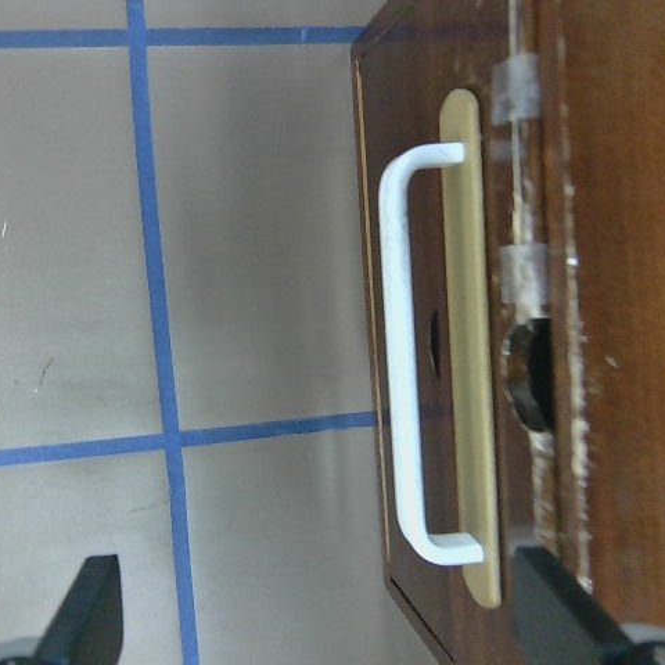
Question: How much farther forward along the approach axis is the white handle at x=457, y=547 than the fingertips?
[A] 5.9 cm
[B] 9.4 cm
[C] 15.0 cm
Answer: B

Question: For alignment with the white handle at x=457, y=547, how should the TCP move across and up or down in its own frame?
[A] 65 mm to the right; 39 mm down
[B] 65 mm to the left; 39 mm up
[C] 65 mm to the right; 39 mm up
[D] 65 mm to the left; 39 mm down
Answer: A

